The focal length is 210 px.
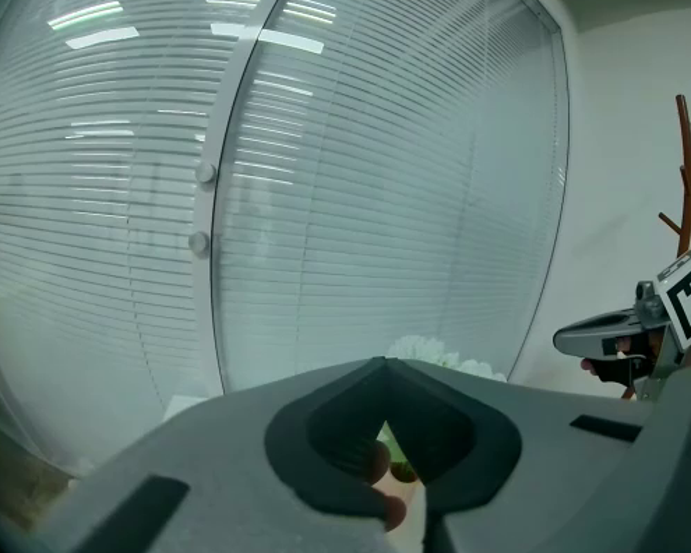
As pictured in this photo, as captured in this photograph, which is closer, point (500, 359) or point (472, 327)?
point (472, 327)

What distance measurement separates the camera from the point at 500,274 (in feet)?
1.81

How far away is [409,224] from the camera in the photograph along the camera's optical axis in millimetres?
424

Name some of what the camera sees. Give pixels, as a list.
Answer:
- white flowers (429, 352)

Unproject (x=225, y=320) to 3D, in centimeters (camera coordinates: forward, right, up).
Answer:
(39.3, -23.3, -8.6)

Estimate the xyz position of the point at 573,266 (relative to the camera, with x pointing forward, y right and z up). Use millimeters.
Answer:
(530, 869, 19)

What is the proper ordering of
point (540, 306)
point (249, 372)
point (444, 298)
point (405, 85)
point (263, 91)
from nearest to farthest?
1. point (263, 91)
2. point (405, 85)
3. point (249, 372)
4. point (444, 298)
5. point (540, 306)

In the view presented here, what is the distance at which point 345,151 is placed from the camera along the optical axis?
0.35 m

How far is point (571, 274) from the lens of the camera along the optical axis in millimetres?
537

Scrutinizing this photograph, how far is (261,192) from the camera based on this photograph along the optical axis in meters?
0.34

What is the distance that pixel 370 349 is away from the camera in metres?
0.49

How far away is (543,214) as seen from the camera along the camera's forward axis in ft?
1.78

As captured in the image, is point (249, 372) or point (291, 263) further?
point (249, 372)

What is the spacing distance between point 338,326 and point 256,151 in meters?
0.37

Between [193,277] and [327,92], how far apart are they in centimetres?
40.0

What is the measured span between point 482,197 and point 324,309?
48.1cm

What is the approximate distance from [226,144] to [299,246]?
0.21 m

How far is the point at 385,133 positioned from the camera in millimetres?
354
